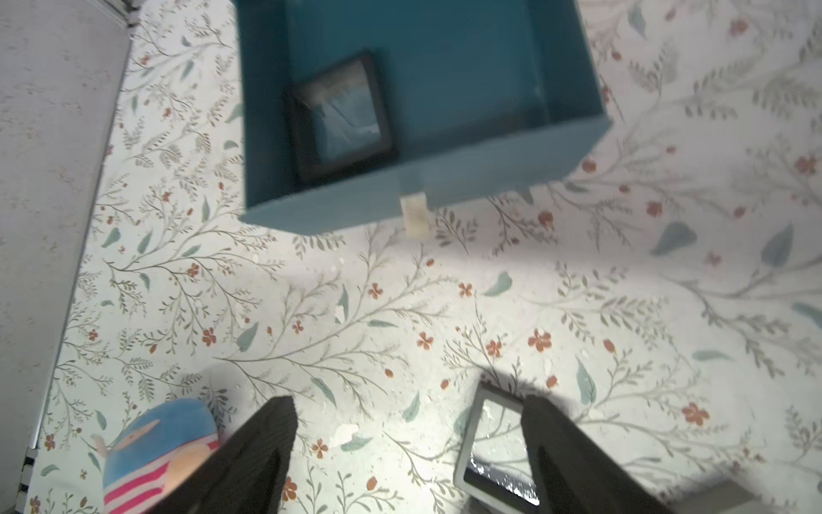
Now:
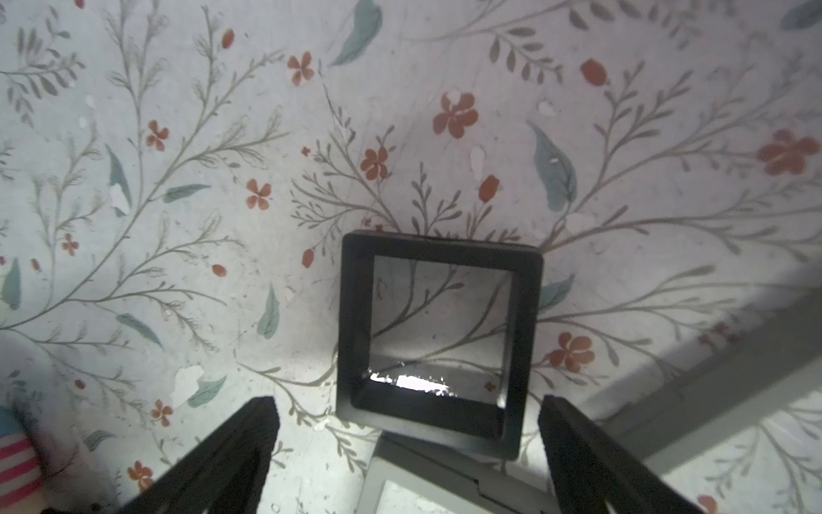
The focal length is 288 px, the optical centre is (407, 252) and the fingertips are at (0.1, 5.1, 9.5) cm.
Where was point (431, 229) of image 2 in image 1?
[517, 392]
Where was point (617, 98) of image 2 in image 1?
[619, 361]
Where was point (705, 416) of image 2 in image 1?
out of view
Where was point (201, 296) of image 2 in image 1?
[372, 383]
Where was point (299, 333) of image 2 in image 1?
[427, 425]
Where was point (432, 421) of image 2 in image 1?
[506, 503]
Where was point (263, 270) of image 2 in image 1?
[416, 381]
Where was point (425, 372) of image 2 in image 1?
[502, 473]
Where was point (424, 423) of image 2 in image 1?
[498, 499]
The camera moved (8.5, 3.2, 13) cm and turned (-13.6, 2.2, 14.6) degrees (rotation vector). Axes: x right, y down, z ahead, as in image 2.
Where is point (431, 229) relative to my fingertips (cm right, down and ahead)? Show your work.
Same point in image 1: (517, 392)
Lens distortion: small
Without the rotation = (517, 392) rotated by (13.6, -2.2, -14.6) degrees = (518, 287)
Disparity in x = 518 - 431 = 87 px
Pixels from centre = 518 - 407 = 111 px
Depth = (focal length * move right - pixels from centre * move ahead) / disparity = (288 * 8.5 - 111 * 13) / 87 = (2448 - 1443) / 87 = 1005 / 87 = 11.6 cm
Right of the camera = (x - centre x) * depth / focal length = (431 - 407) * 11.6 / 288 = 1.0 cm
Down from the camera = (y - centre y) * depth / focal length = (229 - 252) * 11.6 / 288 = -0.9 cm
Offset = (right, down, depth) - fingertips = (1.0, -0.9, 11.6) - (0.1, 5.1, 9.5) = (0.9, -6.0, 2.1) cm
Is that point where the fingertips would close? no
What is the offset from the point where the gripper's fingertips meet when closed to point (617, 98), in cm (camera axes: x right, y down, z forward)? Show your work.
Same point in image 1: (619, 361)
Lens distortion: small, but non-square pixels can throw off triangulation
Estimated depth ≈ 10.0 cm
Right of the camera ≈ 7.3 cm
Down from the camera ≈ -5.0 cm
Offset = (right, down, depth) - fingertips = (7.3, -5.0, 10.0) - (0.1, 5.1, 9.5) = (7.2, -10.1, 0.5) cm
Is that point where the fingertips would close? no
